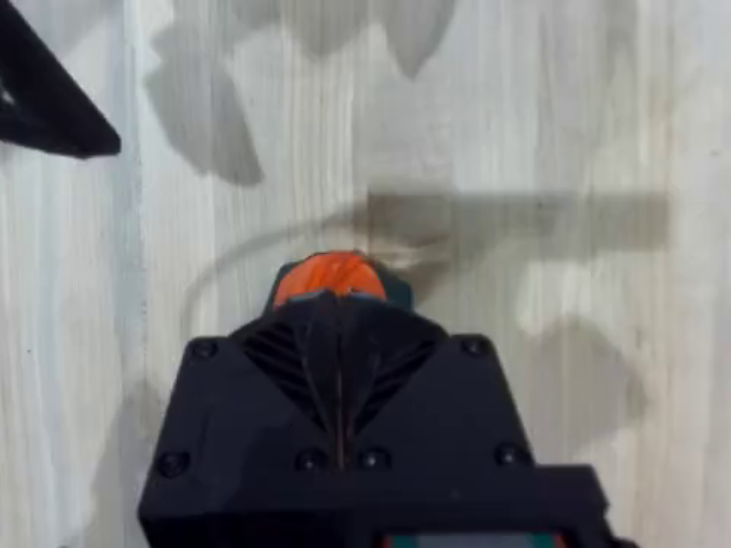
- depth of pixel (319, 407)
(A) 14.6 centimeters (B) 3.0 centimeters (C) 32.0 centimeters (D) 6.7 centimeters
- (A) 14.6 centimeters
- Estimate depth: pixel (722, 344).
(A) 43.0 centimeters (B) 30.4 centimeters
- (B) 30.4 centimeters
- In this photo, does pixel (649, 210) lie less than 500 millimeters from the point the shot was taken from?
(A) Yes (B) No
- (A) Yes
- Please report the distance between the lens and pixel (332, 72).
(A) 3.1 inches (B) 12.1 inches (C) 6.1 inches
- (B) 12.1 inches
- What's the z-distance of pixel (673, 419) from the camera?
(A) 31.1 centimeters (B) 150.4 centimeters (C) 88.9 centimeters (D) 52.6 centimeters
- (A) 31.1 centimeters
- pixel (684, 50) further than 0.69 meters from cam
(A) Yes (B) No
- (B) No
